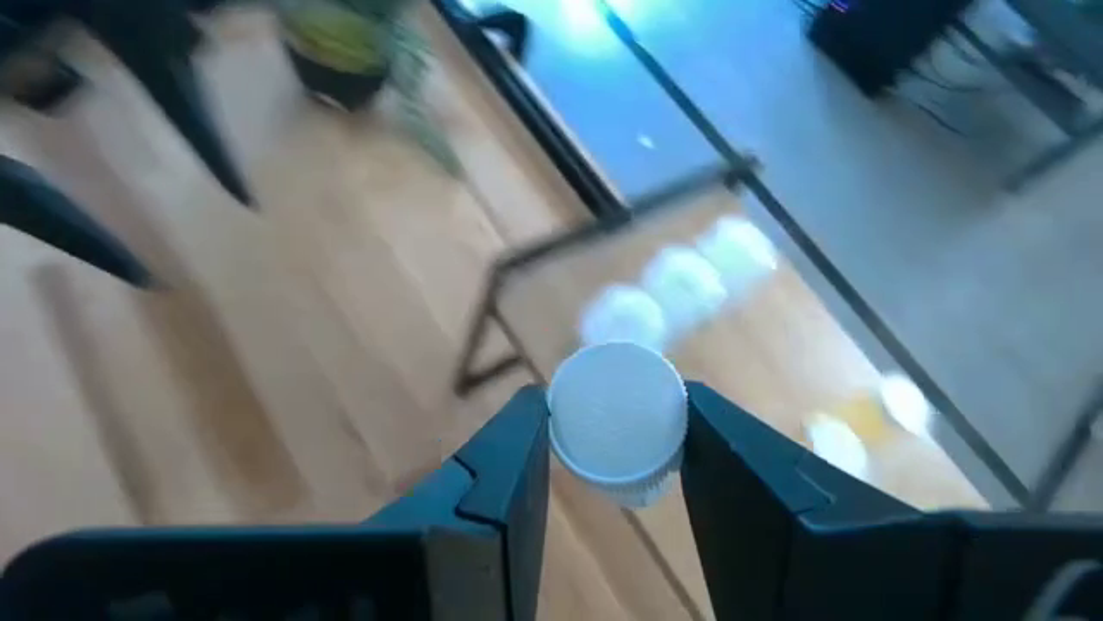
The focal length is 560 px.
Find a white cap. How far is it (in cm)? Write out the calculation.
Position in the image: (616, 414)
Edge pixels: (578, 477), (660, 354)
Size in pixels = √((660 − 578)² + (477 − 354)²) = 148 px
Actual size ≈ 2.7 cm
Distance = focal length × actual size / size in pixels = 560 × 2.7 / 148 = 10.2 cm
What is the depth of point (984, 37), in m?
2.548
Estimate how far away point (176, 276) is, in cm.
39.9
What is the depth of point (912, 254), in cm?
203.9
